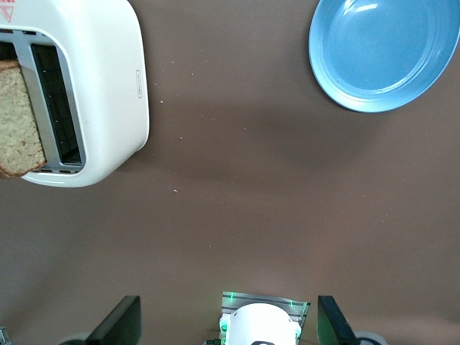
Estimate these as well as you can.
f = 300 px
[request] If a pan meant to centre the toaster went the right way but far too far, which edge of the view would the toaster drift toward, right or left?
[reply] right
[request] Tapping the toaster on its right edge sends it which way, away from the centre or toward the centre of the image?
[reply] away from the centre
